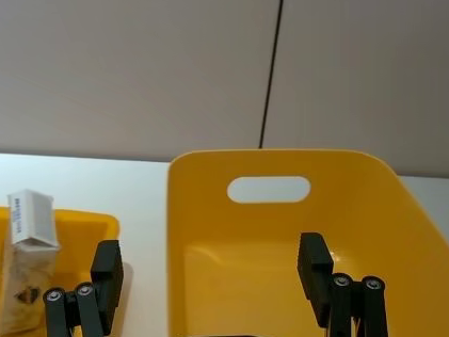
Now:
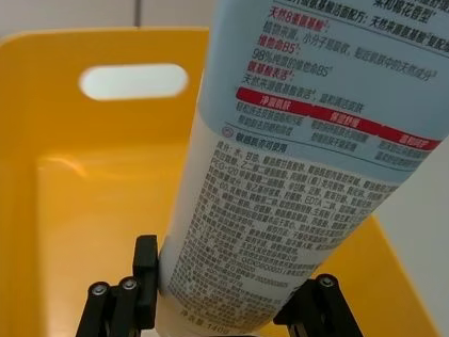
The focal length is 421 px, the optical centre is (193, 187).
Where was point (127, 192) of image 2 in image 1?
[256, 279]
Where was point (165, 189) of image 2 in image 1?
[288, 279]
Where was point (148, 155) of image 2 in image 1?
[273, 250]
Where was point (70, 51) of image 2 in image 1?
[225, 165]
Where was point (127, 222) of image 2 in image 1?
[255, 302]
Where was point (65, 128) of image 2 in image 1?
[210, 224]
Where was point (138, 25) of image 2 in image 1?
[261, 147]
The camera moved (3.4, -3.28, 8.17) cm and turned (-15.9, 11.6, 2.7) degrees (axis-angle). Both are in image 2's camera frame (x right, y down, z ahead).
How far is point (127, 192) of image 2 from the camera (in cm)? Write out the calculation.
In image 1: (256, 279)
Lens distortion: small
With the camera's turn undone = (256, 279) rotated by (15.9, -11.6, -2.7) degrees = (171, 159)
Shift in x = 171 - 127 = 44 px
Pixels from centre = 171 - 193 = -22 px
Depth = (focal length * move right - pixels from centre * move ahead) / shift = (421 * 3.4 - (-22) * 8.17) / 44 = (1431.4 - (-179.74)) / 44 = 1611.14 / 44 = 36.6 cm
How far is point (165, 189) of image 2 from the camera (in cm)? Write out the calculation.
In image 1: (288, 279)
Lens distortion: small
With the camera's turn undone = (288, 279) rotated by (15.9, -11.6, -2.7) degrees = (201, 157)
Shift in x = 201 - 165 = 36 px
Pixels from centre = 201 - 193 = 8 px
Depth = (focal length * move right - pixels from centre * move ahead) / shift = (421 * 3.4 - 8 * 8.17) / 36 = (1431.4 - 65.36) / 36 = 1366.04 / 36 = 37.9 cm
